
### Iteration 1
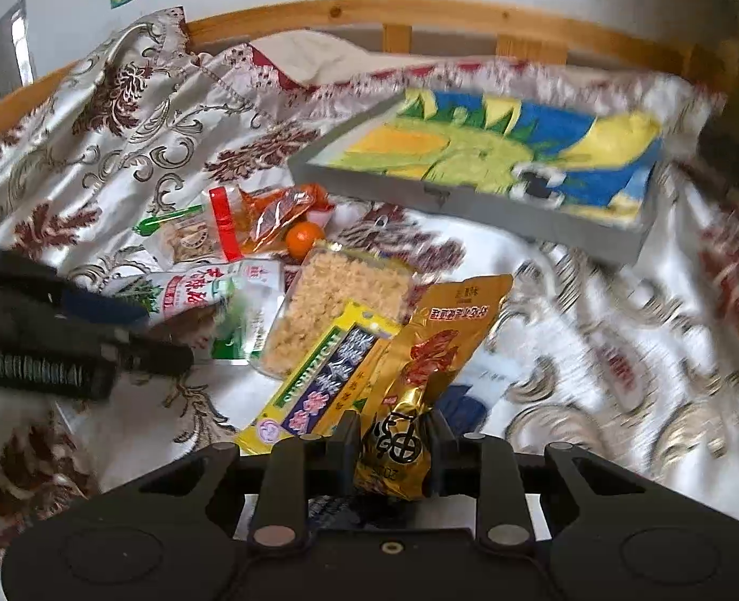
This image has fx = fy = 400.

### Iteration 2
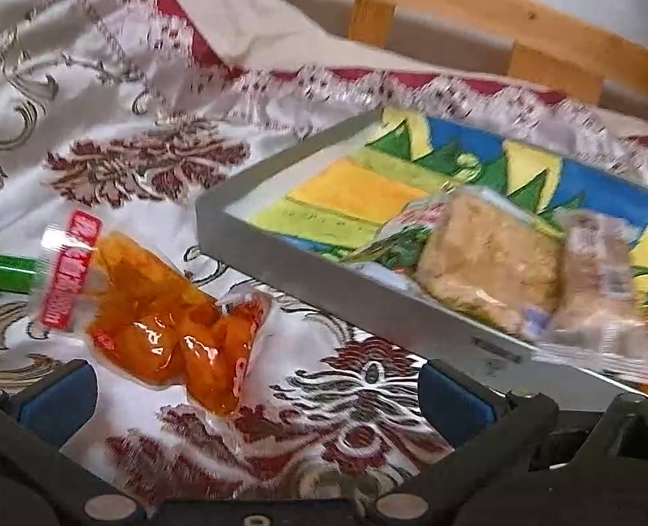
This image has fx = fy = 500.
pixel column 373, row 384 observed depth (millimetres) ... 220
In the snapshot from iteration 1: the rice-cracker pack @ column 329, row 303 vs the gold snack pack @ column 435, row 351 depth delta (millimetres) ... 115
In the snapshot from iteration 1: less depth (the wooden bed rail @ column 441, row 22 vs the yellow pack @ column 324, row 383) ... yellow pack
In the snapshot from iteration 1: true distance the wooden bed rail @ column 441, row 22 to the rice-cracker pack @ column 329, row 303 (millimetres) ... 560
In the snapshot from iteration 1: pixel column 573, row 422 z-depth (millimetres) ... 189
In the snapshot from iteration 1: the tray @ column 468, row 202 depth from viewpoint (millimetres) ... 307
